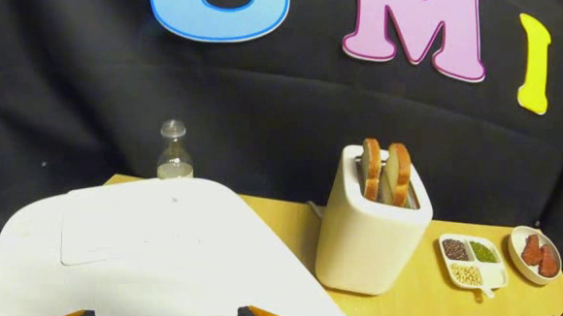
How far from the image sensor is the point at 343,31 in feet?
1.880

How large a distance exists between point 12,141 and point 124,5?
1.700ft

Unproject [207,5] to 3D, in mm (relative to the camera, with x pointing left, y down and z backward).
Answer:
(117, -342, -535)

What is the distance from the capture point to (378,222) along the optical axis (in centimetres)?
36.7

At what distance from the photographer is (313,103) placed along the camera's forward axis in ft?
2.060

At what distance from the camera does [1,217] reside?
62.0 centimetres

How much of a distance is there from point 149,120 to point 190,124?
0.306ft

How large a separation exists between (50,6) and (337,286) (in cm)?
84.2

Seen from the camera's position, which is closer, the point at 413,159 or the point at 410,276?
the point at 410,276

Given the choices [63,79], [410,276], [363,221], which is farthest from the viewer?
[63,79]

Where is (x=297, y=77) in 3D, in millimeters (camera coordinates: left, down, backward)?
(-40, -179, -606)

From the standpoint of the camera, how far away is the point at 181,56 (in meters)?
0.571

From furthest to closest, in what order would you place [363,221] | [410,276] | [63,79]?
[63,79]
[410,276]
[363,221]

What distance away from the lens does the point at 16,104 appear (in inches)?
22.05

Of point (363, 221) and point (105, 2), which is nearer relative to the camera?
point (363, 221)

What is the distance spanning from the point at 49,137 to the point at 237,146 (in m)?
0.477

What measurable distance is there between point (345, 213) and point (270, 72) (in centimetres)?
35.0

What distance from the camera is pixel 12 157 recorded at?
0.606 meters

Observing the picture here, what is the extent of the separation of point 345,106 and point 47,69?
2.225 ft

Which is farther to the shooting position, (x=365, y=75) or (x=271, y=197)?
(x=271, y=197)

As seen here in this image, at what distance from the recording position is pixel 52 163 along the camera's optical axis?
0.645 metres

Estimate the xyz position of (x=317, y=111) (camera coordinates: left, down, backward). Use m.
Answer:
(-0.079, -0.105, -0.635)

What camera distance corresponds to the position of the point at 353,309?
0.391 meters
